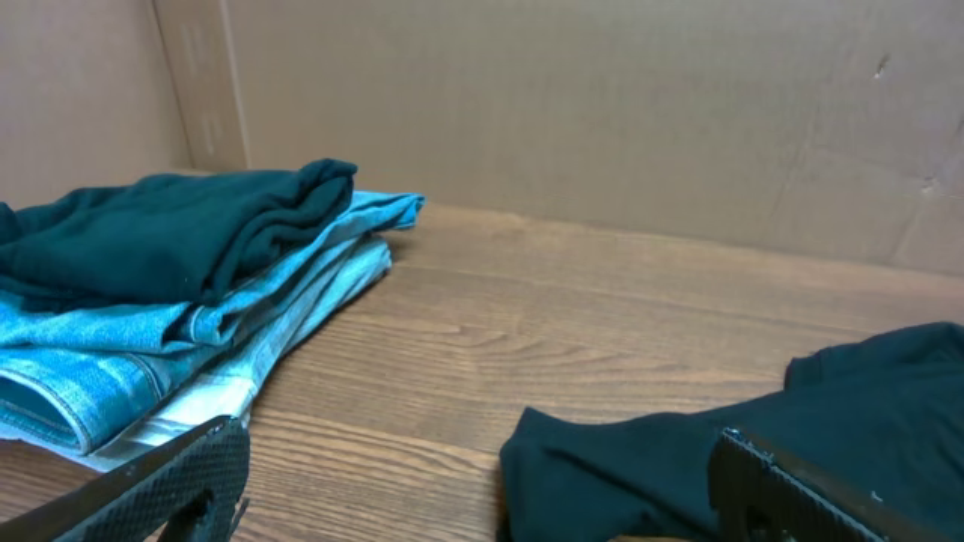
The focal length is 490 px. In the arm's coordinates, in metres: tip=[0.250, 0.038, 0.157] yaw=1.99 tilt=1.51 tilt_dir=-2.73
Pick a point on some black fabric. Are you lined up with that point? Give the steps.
Black fabric: pixel (865, 413)
Going straight down, the gripper lands: below the picture
Error right in the picture ≈ 0.275 m
Error up in the picture ≈ 0.174 m
Picture right, in the arm's axes = (cos(yaw), sin(yaw)) = (cos(1.99), sin(1.99)) = (-0.407, 0.913)
Picture up, in the arm's axes = (-sin(yaw), cos(yaw)) = (-0.913, -0.407)
Move = error right · picture right + error up · picture up = 0.275 · (-0.407, 0.913) + 0.174 · (-0.913, -0.407) = (-0.271, 0.180) m
Target = tip + move = (0.250, 0.038) + (-0.271, 0.180) = (-0.021, 0.218) m
Length of the move = √((-0.271)² + 0.180²) = 0.325 m
Lined up (within 0.02 m)? 0.325 ≥ 0.02, so no
